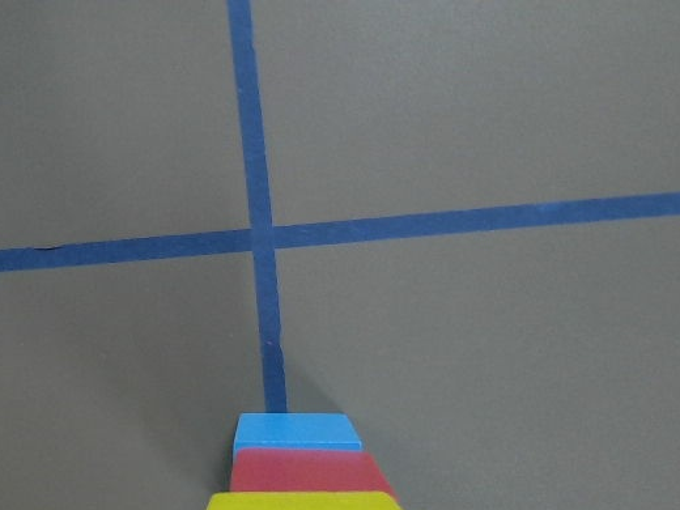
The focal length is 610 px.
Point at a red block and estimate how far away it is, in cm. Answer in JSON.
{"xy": [262, 470], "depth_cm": 20.2}
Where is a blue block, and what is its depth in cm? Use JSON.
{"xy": [259, 430], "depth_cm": 24.5}
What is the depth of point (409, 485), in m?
0.277
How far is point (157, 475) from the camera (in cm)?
27.9
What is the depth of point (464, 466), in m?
0.276
